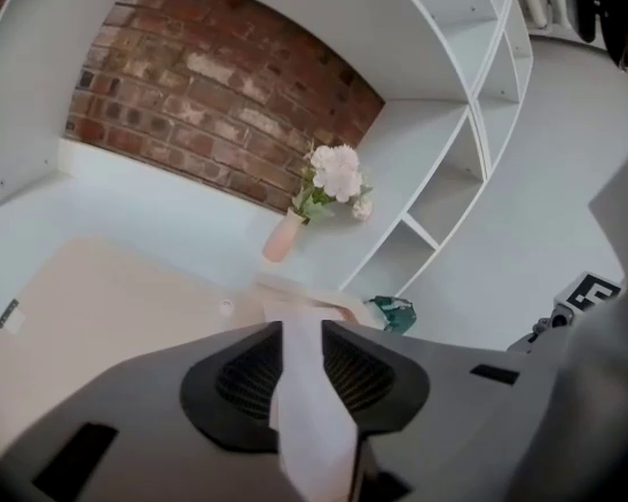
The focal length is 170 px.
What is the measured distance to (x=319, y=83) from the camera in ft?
1.080

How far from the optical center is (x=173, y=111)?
25.2 centimetres

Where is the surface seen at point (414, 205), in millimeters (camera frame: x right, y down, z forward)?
(335, -146, 519)

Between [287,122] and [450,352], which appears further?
[287,122]

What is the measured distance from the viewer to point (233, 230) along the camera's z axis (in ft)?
1.341

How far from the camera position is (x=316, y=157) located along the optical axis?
0.268m

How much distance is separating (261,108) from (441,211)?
1.875 feet

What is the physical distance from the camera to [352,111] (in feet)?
1.334

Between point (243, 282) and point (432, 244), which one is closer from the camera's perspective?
point (243, 282)

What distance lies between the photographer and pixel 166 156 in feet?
1.003

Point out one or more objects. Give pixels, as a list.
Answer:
- white sheet (313, 414)

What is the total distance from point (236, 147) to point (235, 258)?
0.915ft

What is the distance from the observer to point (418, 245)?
0.485 metres

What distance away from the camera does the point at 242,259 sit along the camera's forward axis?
0.350 metres

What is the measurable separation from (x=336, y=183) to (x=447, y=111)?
0.268 meters

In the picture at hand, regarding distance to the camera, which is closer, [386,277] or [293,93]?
[293,93]

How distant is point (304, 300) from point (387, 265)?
368mm

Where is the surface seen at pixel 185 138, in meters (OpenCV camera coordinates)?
(-0.307, -0.265, 0.300)
